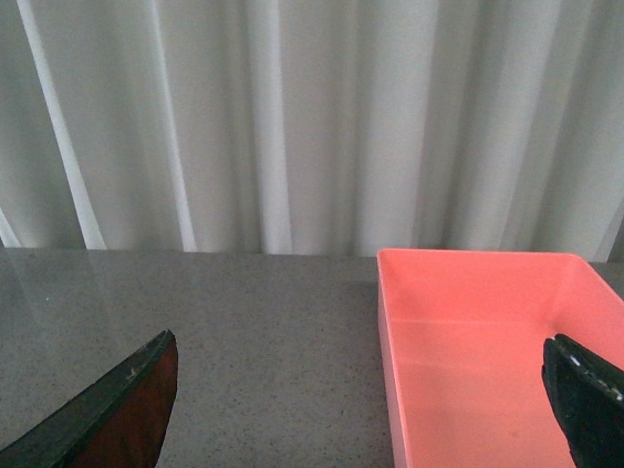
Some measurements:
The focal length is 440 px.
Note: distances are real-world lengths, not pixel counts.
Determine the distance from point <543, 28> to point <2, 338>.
~0.764 m
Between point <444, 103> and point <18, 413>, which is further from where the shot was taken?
point <444, 103>
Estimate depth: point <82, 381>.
~0.484 m
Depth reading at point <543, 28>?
~0.524 m
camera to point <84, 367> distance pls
~0.503 m
